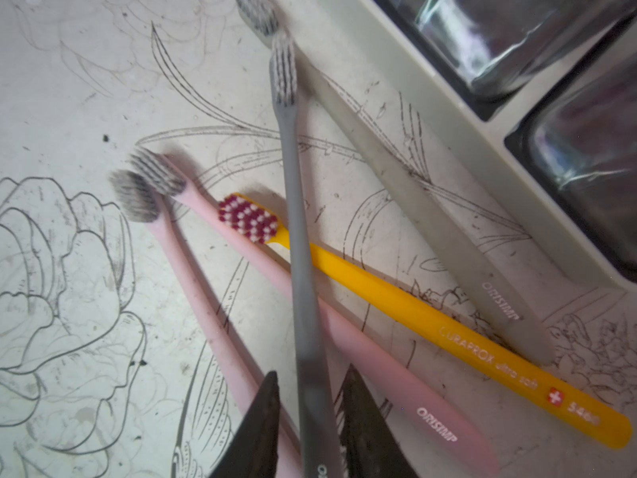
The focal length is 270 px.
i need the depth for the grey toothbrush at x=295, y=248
10 centimetres
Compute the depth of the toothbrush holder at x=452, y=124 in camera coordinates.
10 centimetres
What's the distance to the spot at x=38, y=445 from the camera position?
11 centimetres
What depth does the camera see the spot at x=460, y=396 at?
12 centimetres
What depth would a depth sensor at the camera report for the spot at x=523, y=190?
10 centimetres
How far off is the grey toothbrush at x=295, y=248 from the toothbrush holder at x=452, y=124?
7 centimetres
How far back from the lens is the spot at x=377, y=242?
11 centimetres
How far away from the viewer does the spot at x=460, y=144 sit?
11 centimetres
